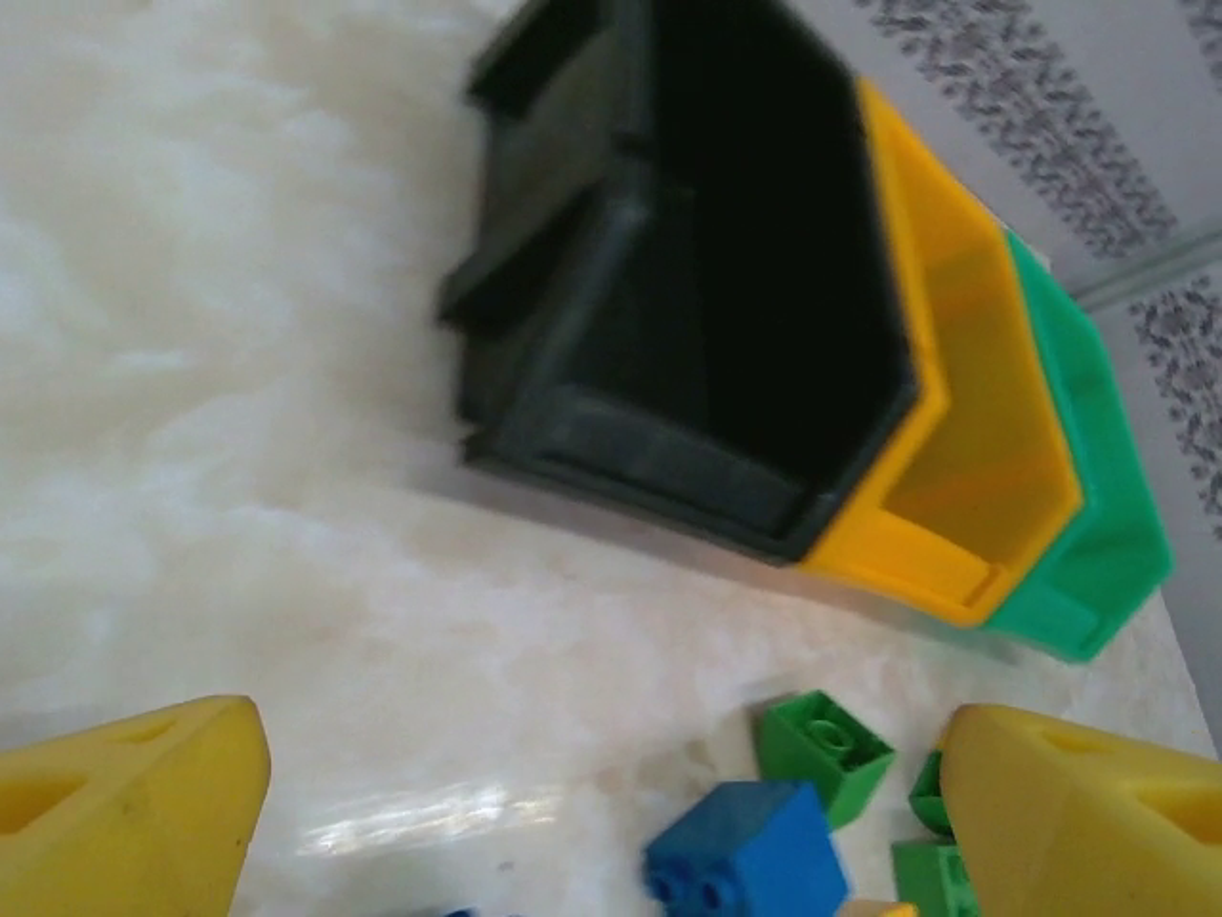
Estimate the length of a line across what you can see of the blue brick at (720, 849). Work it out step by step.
Physical size ≈ 5.0 cm
Opposite edges: (646, 849), (833, 849)
Size in pixels = 833 − 646 = 187 px
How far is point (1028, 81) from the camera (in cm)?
53.6
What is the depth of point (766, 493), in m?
0.216
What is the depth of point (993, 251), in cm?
33.4
